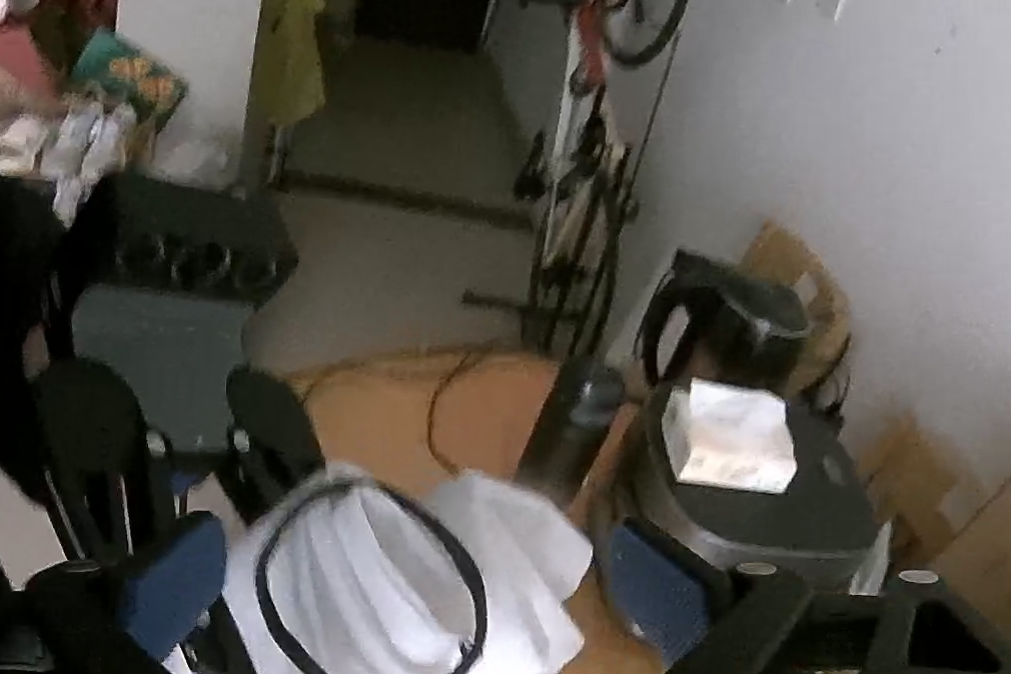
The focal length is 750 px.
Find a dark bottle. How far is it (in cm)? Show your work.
Location: (585, 399)
Opposite edges: (539, 414), (602, 444)
Span in pixels = √((602 - 539)² + (444 - 414)²) = 70 px
Physical span ≈ 7.0 cm
Depth = focal length × physical span / span in pixels = 750 × 7.0 / 70 = 75.0 cm
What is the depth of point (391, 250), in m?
2.72
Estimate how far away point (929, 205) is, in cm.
102.2
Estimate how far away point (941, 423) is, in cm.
95.2
